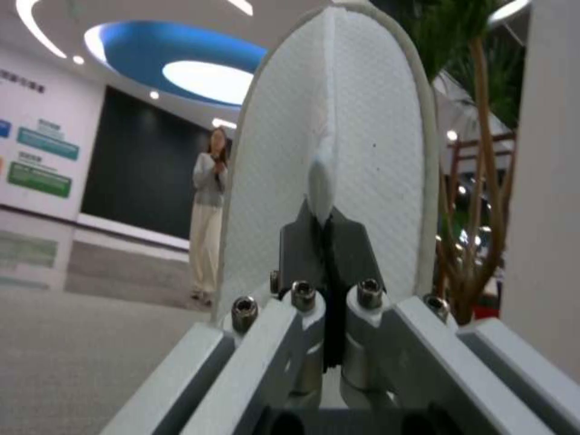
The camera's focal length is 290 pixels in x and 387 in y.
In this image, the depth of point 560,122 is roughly one hundred six centimetres.
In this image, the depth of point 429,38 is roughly one hundred seventy-two centimetres.
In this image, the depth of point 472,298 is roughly one hundred sixty-one centimetres.
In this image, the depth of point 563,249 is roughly one hundred four centimetres.
